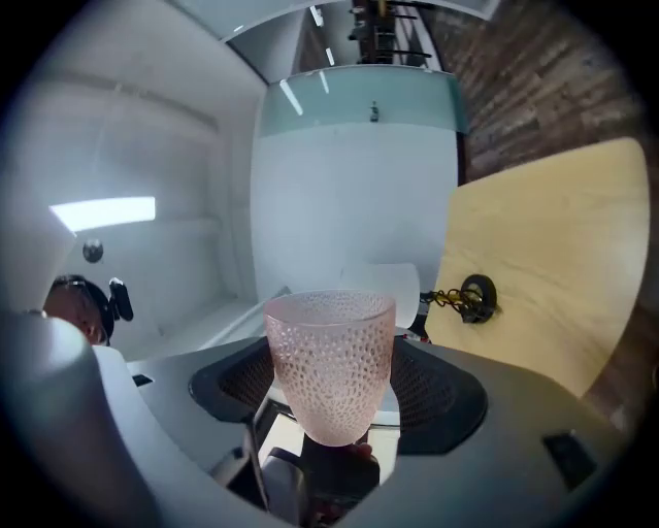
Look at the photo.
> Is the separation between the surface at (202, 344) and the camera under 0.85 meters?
no
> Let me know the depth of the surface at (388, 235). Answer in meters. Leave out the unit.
1.49
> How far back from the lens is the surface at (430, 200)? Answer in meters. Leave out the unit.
1.30
